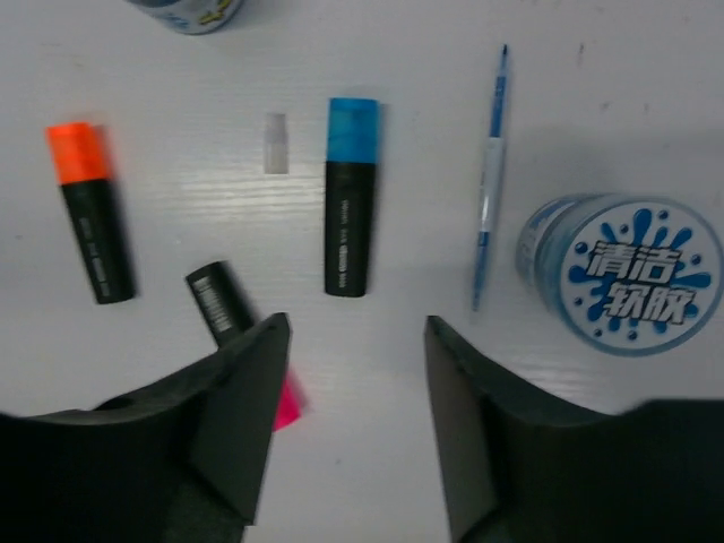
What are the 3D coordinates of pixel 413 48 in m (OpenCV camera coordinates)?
(0.022, -0.114, 0.229)

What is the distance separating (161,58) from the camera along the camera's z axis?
0.245m

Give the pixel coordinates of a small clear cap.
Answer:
(275, 141)

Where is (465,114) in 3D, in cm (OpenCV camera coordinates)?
(4.9, -8.0, 23.2)

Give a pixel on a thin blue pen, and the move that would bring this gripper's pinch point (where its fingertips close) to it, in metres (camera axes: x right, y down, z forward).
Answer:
[490,170], offset (0.068, -0.071, 0.085)

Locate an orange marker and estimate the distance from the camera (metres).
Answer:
[93,215], 0.252 metres

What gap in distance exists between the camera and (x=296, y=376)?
0.269 metres

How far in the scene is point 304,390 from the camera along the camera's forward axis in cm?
27.0

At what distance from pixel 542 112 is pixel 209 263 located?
19.9cm

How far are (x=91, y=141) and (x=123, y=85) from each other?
3.7 cm

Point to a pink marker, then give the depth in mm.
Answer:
[222, 303], 254 mm

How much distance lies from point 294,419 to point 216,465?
7.47 inches

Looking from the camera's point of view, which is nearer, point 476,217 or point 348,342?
point 476,217

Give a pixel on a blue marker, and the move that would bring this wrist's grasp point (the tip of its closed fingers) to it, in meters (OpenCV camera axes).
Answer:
(351, 198), offset (-0.005, -0.055, 0.083)

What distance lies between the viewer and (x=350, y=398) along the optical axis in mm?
268

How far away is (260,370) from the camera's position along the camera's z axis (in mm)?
111

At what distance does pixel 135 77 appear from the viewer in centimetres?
24.9

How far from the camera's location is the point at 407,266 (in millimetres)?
250

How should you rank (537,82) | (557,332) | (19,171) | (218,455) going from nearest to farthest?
(218,455)
(537,82)
(557,332)
(19,171)

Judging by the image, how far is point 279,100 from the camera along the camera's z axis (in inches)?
9.52

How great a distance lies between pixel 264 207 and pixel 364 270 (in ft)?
0.225

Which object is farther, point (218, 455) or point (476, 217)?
point (476, 217)
